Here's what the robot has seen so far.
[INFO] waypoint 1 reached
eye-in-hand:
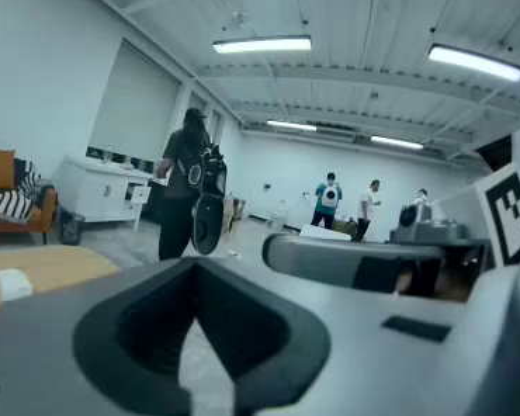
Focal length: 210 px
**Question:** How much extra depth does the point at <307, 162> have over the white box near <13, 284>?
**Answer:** 5.19 meters

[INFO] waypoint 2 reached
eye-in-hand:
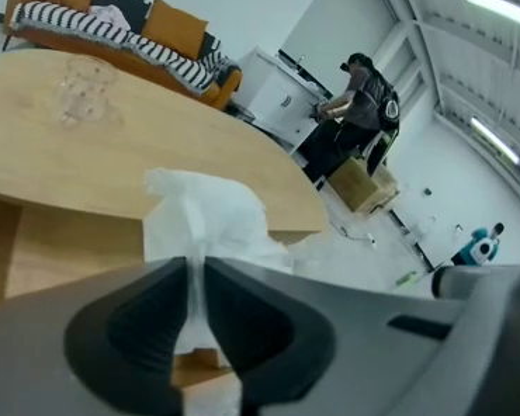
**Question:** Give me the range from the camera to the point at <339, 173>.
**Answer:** 2.96 meters

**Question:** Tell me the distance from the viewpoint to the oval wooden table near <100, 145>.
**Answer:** 0.25 meters

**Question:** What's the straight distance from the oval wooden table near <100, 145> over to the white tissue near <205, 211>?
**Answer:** 0.27 meters

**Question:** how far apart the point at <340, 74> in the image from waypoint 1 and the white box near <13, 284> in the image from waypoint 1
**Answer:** 3.73 meters

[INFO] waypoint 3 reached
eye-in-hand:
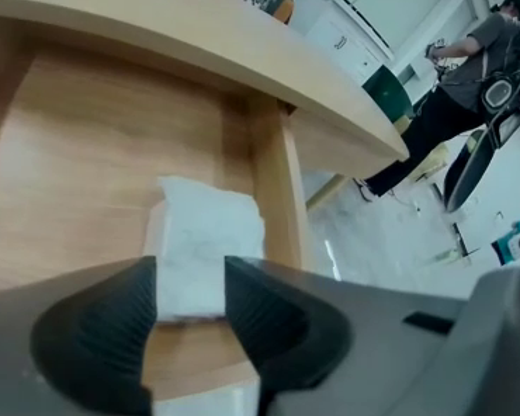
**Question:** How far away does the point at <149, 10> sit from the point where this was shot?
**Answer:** 0.11 meters

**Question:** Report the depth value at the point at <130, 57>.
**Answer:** 0.18 meters

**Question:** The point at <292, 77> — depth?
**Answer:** 0.21 meters

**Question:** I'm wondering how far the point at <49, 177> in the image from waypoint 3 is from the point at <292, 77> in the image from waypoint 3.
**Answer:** 0.27 meters

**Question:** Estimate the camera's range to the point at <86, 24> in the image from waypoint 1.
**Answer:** 1.24 meters

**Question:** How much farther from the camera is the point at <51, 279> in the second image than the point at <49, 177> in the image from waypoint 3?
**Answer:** 0.08 meters

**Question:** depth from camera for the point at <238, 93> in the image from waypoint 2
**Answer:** 1.94 meters

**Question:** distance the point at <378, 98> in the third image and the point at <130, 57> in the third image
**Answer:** 2.95 meters

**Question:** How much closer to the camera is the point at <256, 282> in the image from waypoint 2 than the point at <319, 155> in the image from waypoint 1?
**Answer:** 5.42 meters

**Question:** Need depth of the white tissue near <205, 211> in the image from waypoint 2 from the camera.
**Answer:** 0.11 meters

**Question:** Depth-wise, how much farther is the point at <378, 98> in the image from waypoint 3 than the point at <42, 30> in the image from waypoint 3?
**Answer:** 2.26 meters

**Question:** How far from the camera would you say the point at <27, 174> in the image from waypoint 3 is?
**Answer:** 0.11 meters

